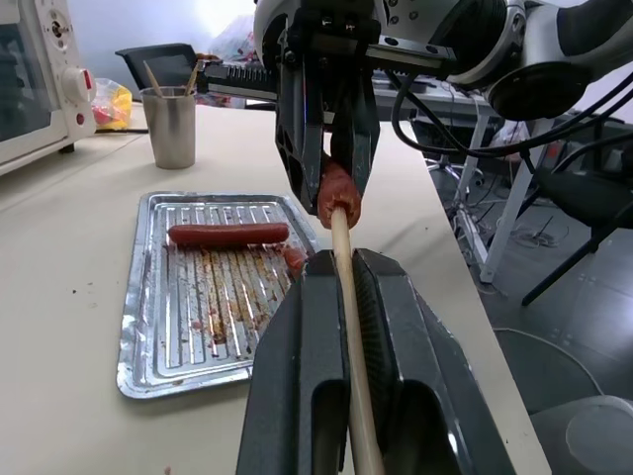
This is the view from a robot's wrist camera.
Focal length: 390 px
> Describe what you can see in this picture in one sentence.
Two black robot grippers are working at a pale table, one holding a wooden stick and the other a sausage on its tip, with a metal tray, a metal cup and a small oven nearby.
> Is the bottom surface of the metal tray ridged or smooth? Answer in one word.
Ridged
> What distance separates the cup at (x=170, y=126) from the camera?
Maybe 18.2 inches.
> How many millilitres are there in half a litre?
500 millilitres
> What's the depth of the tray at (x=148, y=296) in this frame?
That's 9.8 inches.
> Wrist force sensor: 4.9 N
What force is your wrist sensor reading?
Your wrist force sensor reads 4.9 N.
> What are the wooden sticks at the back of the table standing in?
They are standing in a silver metal cup.
